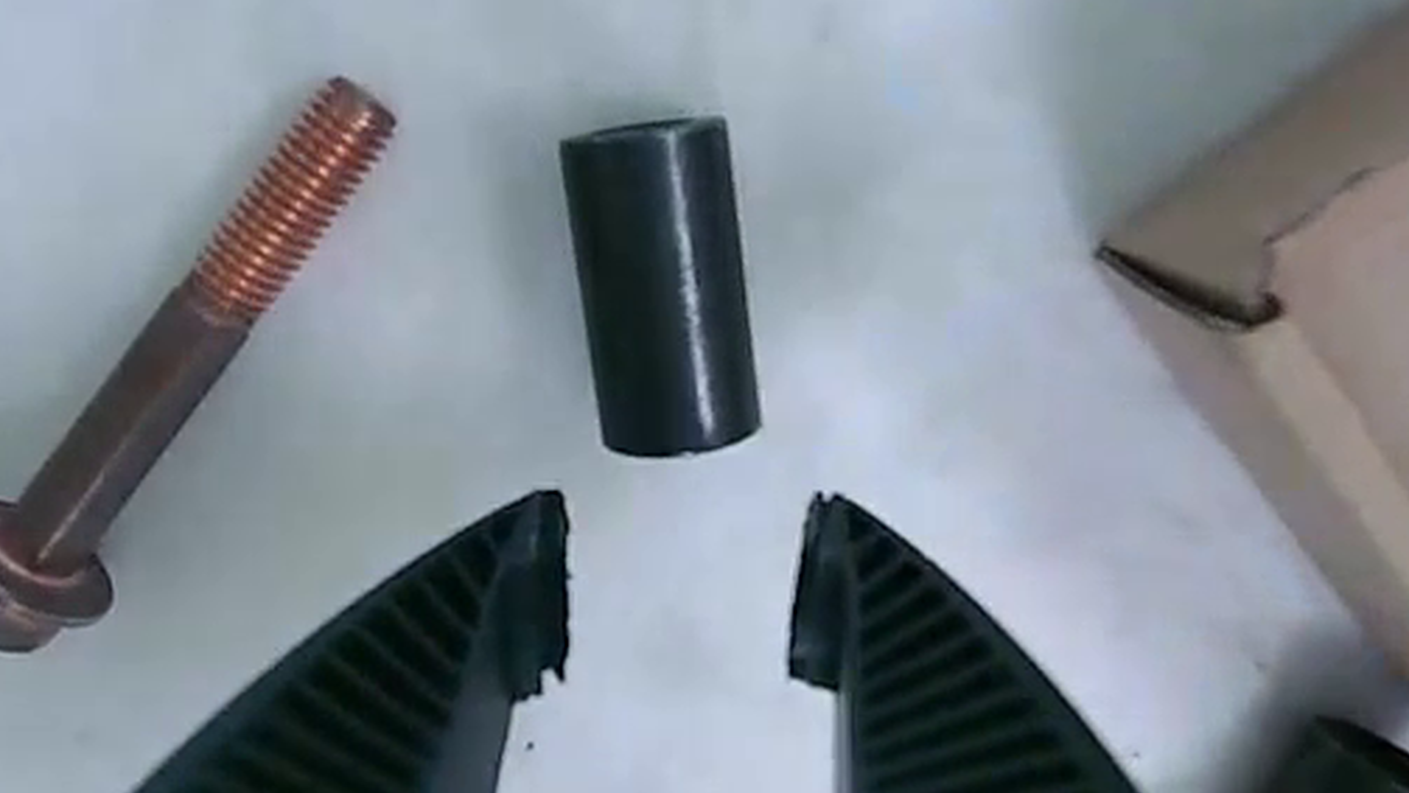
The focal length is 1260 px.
Q1. What's the 3D distance the loose black sleeve @ 662,281 to the copper bolt @ 161,402? Reply in plain English.
A1. That's roughly 6.2 cm.

Q2. Longest visible extent of the loose black sleeve @ 662,281? Reply in plain English.
A2. I'd guess 3.8 cm.

Q3. What width must the gripper clear to close on the loose black sleeve @ 662,281? Reply in plain English.
A3. About 1.9 cm.

Q4. The copper bolt @ 161,402 — depth? Reply in plain English.
A4. 15.2 cm, roughly.

